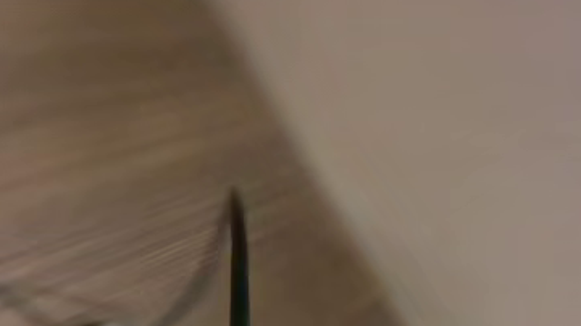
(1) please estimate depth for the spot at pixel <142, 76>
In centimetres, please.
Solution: 42.9 centimetres
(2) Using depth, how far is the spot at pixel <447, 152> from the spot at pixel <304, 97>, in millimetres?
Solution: 141 millimetres
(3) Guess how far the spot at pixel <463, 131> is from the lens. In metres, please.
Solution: 0.423 metres
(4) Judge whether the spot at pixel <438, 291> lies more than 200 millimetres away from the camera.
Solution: Yes
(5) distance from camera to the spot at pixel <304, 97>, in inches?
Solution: 19.7 inches
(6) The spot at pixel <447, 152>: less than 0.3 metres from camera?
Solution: No
